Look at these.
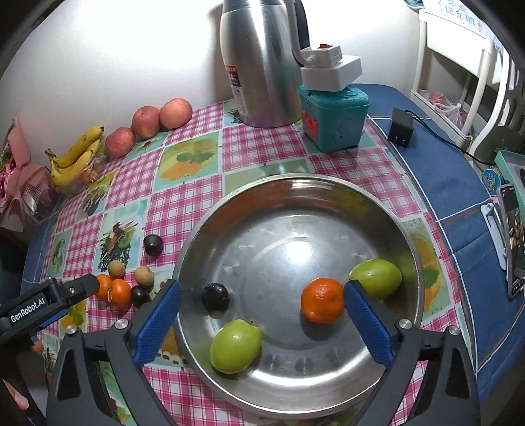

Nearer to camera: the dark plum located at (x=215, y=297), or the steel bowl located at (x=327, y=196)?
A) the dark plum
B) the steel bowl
A) the dark plum
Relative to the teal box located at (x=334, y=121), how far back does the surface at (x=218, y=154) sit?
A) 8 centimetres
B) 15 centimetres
A) 8 centimetres
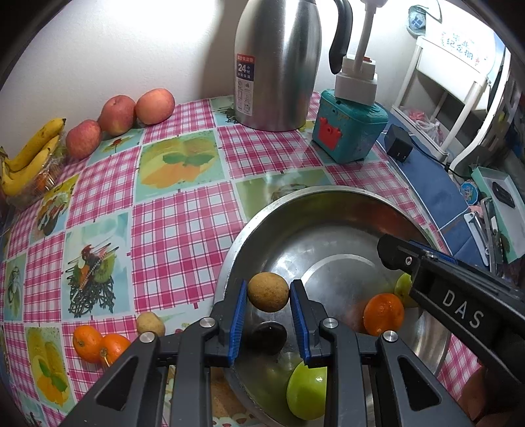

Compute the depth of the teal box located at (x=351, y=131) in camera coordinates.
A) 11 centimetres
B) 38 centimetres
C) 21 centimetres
C) 21 centimetres
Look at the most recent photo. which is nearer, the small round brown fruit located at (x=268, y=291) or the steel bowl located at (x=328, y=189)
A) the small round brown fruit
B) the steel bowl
A) the small round brown fruit
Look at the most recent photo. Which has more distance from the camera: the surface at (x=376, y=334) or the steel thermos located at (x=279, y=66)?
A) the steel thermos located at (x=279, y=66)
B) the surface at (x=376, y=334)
A) the steel thermos located at (x=279, y=66)
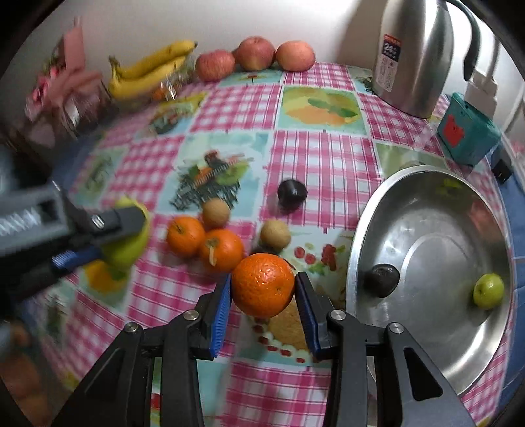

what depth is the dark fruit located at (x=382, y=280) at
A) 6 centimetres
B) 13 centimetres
B) 13 centimetres
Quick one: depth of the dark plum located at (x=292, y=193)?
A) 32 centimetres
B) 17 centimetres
B) 17 centimetres
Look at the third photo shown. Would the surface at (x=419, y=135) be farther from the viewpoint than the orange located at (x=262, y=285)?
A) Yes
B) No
A) Yes
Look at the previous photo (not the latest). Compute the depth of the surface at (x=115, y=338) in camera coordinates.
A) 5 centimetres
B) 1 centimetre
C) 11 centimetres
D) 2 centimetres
C) 11 centimetres
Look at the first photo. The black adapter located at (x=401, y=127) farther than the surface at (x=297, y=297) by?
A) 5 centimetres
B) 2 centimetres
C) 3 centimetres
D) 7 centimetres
A) 5 centimetres
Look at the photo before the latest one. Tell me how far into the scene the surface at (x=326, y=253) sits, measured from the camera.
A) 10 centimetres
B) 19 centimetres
B) 19 centimetres
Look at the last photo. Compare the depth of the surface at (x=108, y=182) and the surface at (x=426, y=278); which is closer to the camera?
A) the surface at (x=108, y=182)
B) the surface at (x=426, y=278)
B) the surface at (x=426, y=278)
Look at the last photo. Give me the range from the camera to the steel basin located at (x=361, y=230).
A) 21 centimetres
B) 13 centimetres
B) 13 centimetres
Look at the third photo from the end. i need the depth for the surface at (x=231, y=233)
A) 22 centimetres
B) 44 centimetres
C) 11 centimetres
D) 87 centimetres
A) 22 centimetres
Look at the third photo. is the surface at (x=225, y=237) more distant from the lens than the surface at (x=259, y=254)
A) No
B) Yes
B) Yes
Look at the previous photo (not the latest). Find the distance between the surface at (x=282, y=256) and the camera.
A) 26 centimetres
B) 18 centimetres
B) 18 centimetres
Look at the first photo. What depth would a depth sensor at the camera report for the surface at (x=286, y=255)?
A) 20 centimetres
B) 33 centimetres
A) 20 centimetres
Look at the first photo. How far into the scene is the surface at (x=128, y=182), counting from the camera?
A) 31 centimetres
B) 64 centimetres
A) 31 centimetres
